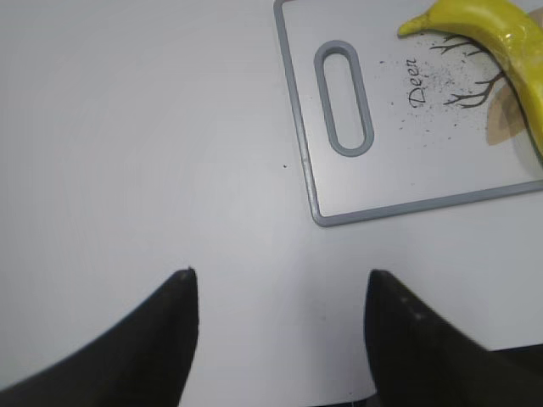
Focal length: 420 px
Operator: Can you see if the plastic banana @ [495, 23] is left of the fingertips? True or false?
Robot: False
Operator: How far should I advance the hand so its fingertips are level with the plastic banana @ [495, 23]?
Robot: Approximately 27.1 cm
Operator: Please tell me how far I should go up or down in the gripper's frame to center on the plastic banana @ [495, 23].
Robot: 8.1 cm up
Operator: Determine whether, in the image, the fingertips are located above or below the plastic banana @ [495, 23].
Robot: Below
